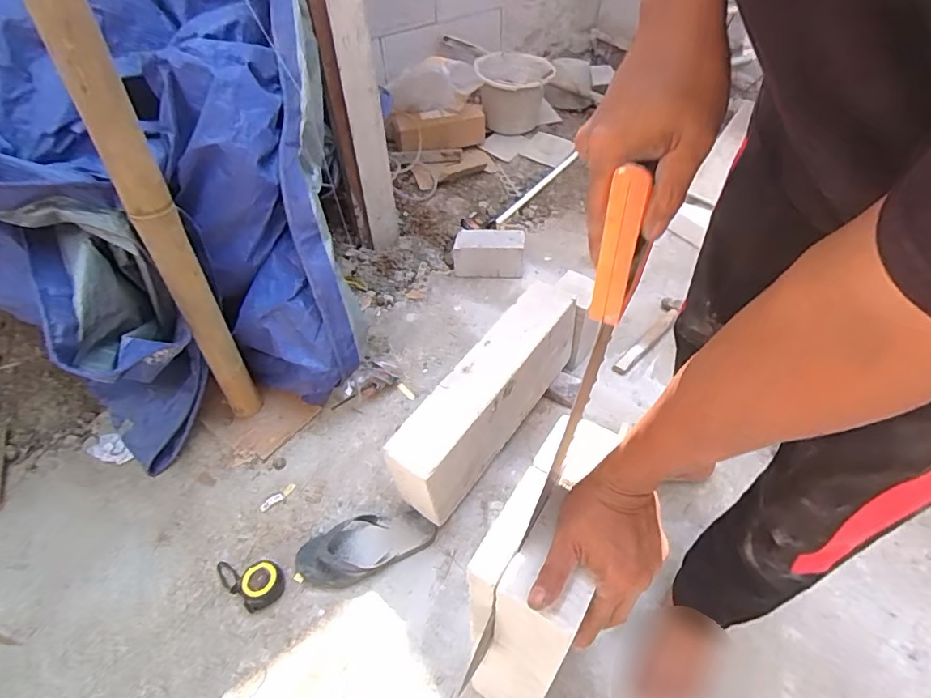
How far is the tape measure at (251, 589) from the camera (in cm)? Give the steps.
Opposite edges: (219, 579), (285, 579)
Physical size: about 11.8 cm
Apparent size = 285 - 219 = 66 px
Focal length: about 510 px
Distance = focal length * physical size / apparent size = 510 * 11.8 / 66 = 91.2 cm
